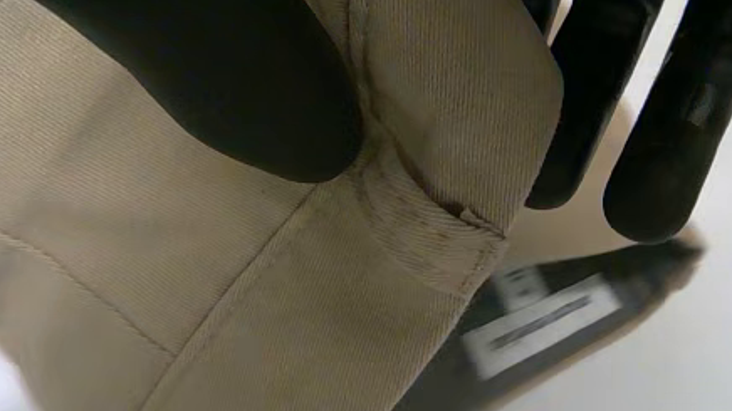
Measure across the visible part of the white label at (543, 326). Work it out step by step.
Physical size ≈ 1.7 cm
Endpoints: (532, 304), (552, 344)
Size in the image = √((552 - 532)² + (344 - 304)²) = 45 px
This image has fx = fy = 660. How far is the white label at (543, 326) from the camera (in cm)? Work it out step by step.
Depth = focal length · physical size / size in the image = 660 · 1.7 / 45 = 24.9 cm
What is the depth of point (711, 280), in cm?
30.6
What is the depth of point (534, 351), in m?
0.243
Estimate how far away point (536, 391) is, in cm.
23.5
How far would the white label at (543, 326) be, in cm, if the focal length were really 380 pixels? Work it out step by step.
Depth = focal length · physical size / size in the image = 380 · 1.7 / 45 = 14.4 cm
